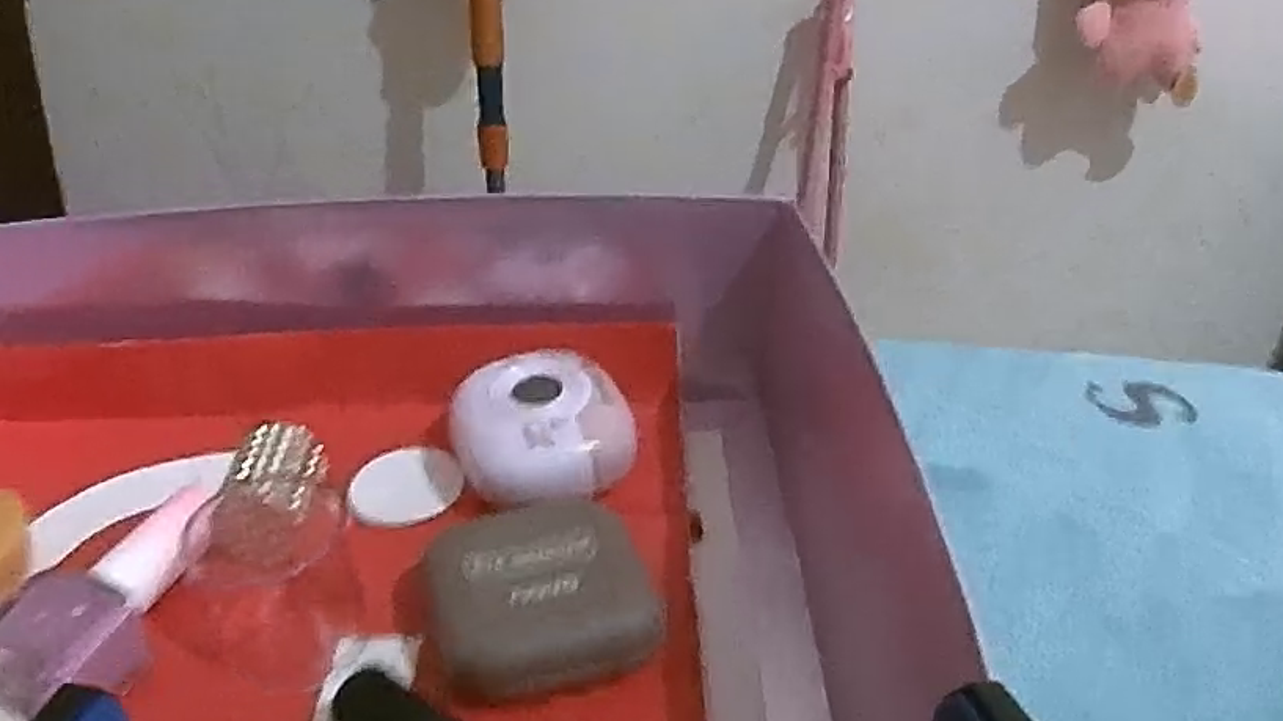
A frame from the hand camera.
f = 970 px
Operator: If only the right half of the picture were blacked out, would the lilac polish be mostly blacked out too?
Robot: no
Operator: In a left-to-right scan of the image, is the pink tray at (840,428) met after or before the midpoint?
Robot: after
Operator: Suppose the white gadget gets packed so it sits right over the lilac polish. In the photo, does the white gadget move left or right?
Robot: left
